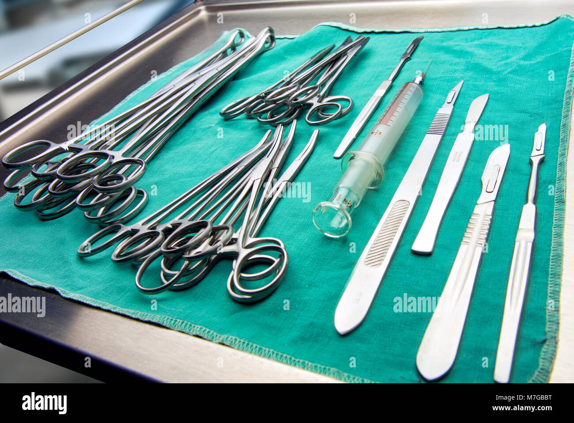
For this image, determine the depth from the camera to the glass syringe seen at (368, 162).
15.4 inches
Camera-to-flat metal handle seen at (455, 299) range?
12.4 inches
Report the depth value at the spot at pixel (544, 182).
14.5 inches
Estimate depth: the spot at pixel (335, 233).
14.4 inches
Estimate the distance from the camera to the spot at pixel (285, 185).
15.8 inches
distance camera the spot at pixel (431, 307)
12.5 inches
